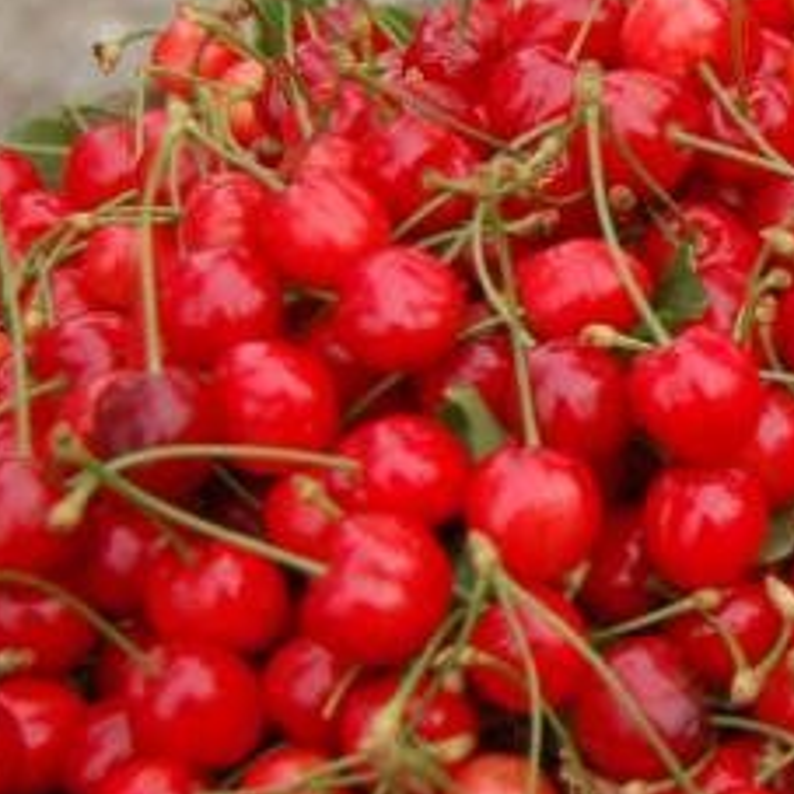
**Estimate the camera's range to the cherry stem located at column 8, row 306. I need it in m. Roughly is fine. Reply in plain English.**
Along the camera's viewing axis, the cherry stem located at column 8, row 306 is 0.45 m out.

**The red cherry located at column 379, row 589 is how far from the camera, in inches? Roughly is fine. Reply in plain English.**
The distance between the lens and the red cherry located at column 379, row 589 is 17 in.

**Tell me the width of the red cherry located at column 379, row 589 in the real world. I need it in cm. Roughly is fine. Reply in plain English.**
A grasp on the red cherry located at column 379, row 589 requires a jaw opening of about 2 cm.

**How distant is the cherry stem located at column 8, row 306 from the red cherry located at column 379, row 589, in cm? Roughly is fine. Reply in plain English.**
From the red cherry located at column 379, row 589 to the cherry stem located at column 8, row 306 it is 6 cm.

